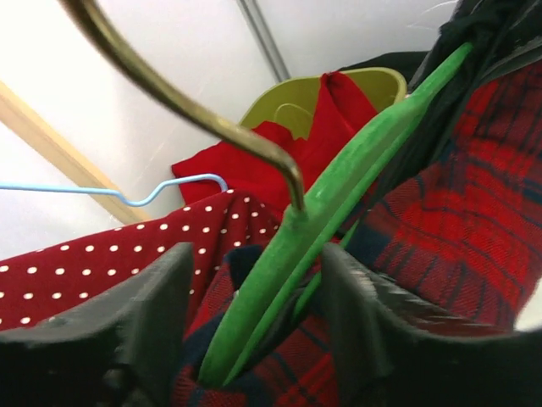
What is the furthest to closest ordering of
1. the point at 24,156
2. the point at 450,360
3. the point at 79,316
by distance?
1. the point at 24,156
2. the point at 79,316
3. the point at 450,360

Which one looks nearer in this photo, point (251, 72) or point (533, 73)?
point (533, 73)

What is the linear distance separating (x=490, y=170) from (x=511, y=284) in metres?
0.057

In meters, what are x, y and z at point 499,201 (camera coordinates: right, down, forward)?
(0.105, -0.001, 0.169)

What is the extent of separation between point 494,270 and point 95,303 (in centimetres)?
14.6

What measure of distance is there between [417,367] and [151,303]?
6.4 cm

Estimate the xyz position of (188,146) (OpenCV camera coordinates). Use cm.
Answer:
(-14.7, -10.1, 64.5)

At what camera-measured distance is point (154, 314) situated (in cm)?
9.6

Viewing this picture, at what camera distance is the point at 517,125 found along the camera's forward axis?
18.2 centimetres

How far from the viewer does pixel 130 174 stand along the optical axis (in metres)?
0.551

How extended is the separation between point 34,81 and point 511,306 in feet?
1.700

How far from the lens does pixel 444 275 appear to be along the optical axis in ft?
0.468

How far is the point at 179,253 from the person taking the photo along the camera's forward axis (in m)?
0.130

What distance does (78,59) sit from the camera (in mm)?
480

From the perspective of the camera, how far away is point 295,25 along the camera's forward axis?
2.535ft

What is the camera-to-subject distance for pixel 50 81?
1.480ft

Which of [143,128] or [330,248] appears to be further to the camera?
[143,128]

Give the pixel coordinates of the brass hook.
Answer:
(176,98)
